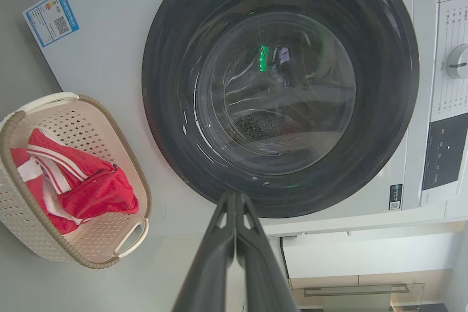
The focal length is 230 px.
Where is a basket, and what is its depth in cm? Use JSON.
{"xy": [70, 114], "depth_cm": 38.2}
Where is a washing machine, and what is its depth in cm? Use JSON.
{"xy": [294, 102], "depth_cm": 43.5}
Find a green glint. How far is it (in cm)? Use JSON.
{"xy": [263, 47], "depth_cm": 40.1}
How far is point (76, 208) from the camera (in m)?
0.380
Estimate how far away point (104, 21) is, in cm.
38.1
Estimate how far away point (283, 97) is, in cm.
43.5
